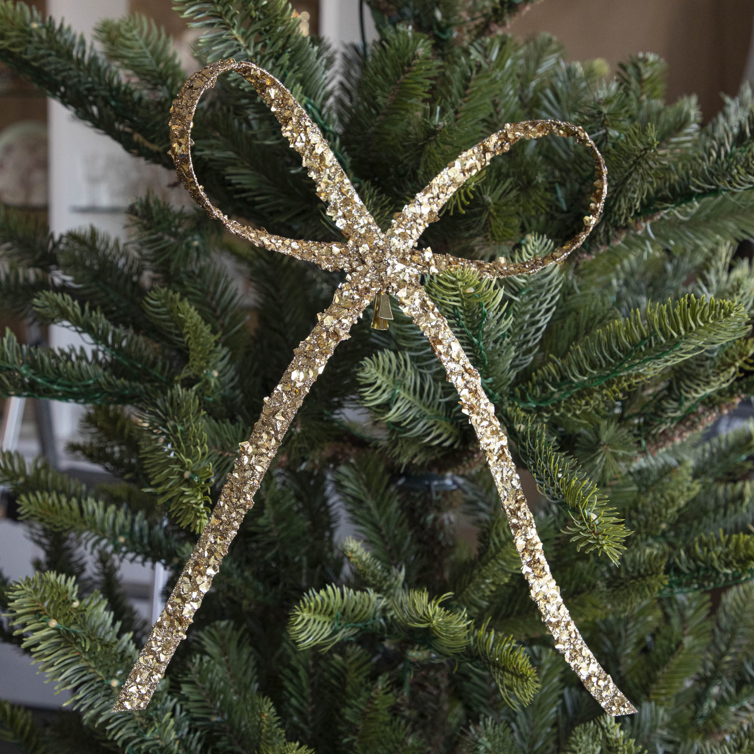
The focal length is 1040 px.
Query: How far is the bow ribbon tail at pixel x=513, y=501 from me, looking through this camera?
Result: Around 44.6 cm.
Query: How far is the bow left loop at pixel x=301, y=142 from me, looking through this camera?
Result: Around 44.1 cm.
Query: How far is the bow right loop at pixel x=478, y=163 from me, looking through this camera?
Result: Around 44.7 cm.
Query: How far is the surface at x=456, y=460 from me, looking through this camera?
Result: Around 53.3 cm.
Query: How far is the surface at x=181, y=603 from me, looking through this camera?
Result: Around 45.2 cm.
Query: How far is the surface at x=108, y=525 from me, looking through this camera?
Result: Around 53.8 cm.
